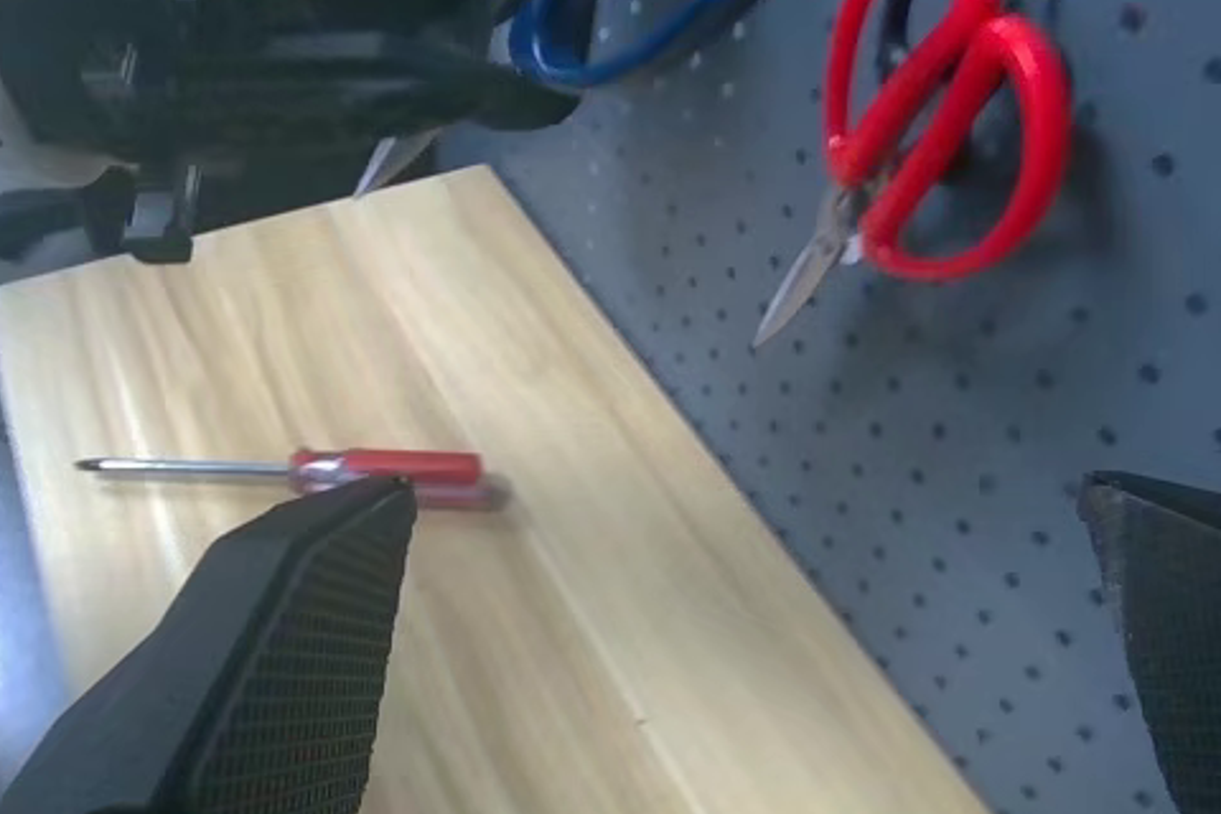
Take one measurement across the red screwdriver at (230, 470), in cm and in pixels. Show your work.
Real size ~ 18.3 cm
Endpoints: (77, 464), (486, 481)
Size in the image = sqrt((486 - 77)**2 + (481 - 464)**2) = 409 px
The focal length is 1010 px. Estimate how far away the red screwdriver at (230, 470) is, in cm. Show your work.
Distance from the camera = focal length * real size / size in the image = 1010 * 18.3 / 409 = 45.2 cm
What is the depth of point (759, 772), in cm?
38.2
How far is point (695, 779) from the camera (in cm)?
37.8
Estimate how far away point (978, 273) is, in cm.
29.7
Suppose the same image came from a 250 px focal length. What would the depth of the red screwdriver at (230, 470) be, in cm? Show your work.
Distance from the camera = focal length * real size / size in the image = 250 * 18.3 / 409 = 11.2 cm
